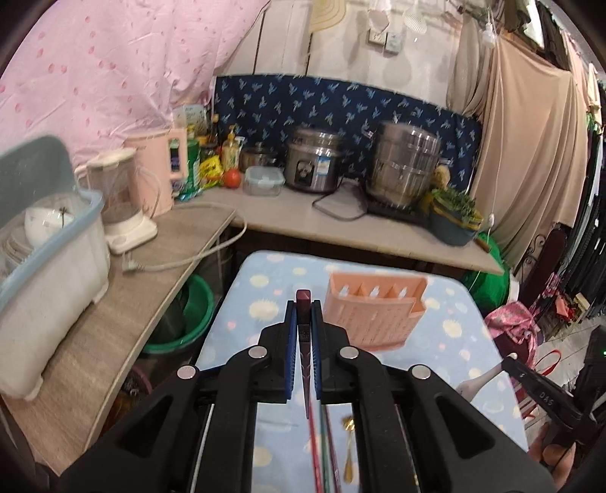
**How far is the green basin @ (189, 314) from where the picture was taken?
[A] 48.1 centimetres [B] 67.7 centimetres [C] 95.4 centimetres [D] 34.2 centimetres**
[B] 67.7 centimetres

**Does the steel steamer pot @ (405, 167) fall at a range of less than 100 centimetres from the camera?
[A] No [B] Yes**
[B] Yes

**the pink kettle @ (159, 170) or the blender @ (121, 197) nearer to camera
[A] the blender [B] the pink kettle**
[A] the blender

**Let me check the distance from the blender @ (121, 197) to the blue patterned tablecloth @ (265, 288).
[A] 26.9 centimetres [B] 45.0 centimetres [C] 9.7 centimetres [D] 16.1 centimetres**
[B] 45.0 centimetres

**what is distance of the dark red chopstick @ (303, 297) to the camera
[A] 11.7 centimetres [B] 25.0 centimetres**
[A] 11.7 centimetres

**Distance from camera to the rice cooker @ (312, 163): does it exceed 200 centimetres?
[A] Yes [B] No**
[B] No

**Distance of the counter @ (341, 223) from the lens?
[A] 76.7 centimetres [B] 42.3 centimetres**
[A] 76.7 centimetres

